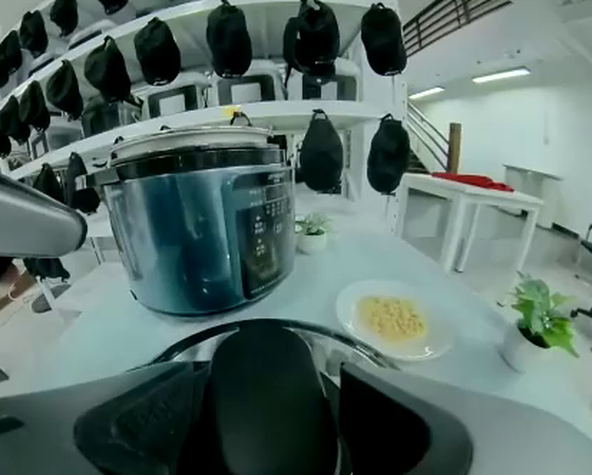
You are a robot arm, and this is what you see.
Looking at point [115, 259] and point [376, 78], what sits nearer the lens is point [376, 78].
Looking at point [377, 343] and point [311, 320], the camera sits closer to point [377, 343].
distance from point [311, 320] to point [376, 78] is roughly 104.9 centimetres
Straight-line distance, point [115, 259] to point [91, 221]: 97.2 centimetres.
